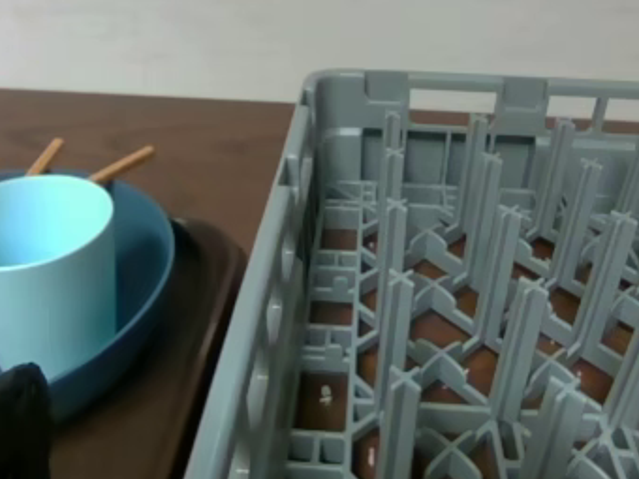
How would you describe where the brown tray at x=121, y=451 is, relative to the fingers, on all three gripper axes? It's 9.7 cm left, 14.8 cm down and 12.7 cm forward.
